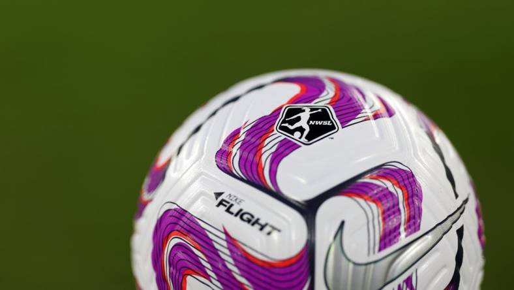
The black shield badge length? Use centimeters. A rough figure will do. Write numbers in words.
Four centimetres.
